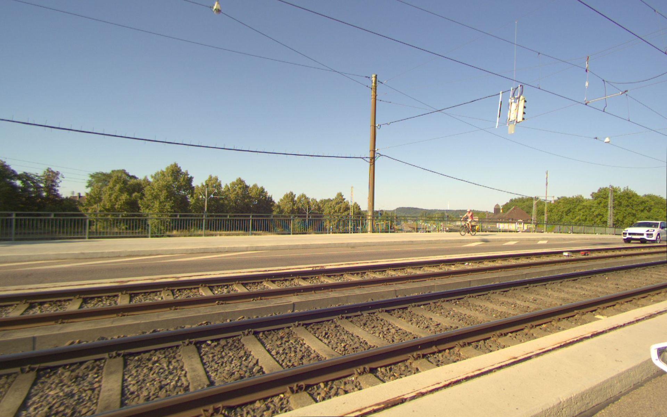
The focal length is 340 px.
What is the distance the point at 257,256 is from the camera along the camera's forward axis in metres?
12.6

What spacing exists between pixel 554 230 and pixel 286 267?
110ft

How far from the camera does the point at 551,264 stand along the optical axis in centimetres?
902

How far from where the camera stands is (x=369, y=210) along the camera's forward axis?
25104 millimetres

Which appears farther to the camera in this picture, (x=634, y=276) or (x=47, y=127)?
(x=47, y=127)

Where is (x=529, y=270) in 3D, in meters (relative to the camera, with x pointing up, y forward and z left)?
(-1.38, 8.31, -4.71)

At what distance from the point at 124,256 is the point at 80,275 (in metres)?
4.14

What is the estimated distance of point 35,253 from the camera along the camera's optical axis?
11668 mm

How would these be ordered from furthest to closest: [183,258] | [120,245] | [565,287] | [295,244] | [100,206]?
[100,206] → [295,244] → [120,245] → [183,258] → [565,287]

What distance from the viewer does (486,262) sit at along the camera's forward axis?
34.7 ft

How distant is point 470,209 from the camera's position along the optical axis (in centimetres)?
2568

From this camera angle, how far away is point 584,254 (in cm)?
1175

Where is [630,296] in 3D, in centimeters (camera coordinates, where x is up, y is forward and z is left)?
(-149, 619, -532)

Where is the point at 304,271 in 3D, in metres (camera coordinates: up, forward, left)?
(-1.35, 8.02, 0.73)

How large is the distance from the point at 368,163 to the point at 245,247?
12814 mm

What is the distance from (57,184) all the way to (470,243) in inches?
3362

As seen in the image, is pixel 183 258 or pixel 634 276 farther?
pixel 183 258

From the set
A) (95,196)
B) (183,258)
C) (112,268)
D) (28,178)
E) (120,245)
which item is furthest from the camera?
(28,178)

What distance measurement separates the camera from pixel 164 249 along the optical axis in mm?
13635

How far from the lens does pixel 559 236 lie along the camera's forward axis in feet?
94.7

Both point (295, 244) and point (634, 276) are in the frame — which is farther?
point (295, 244)

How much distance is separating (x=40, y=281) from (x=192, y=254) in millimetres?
5624

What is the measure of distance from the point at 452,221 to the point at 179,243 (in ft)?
71.3
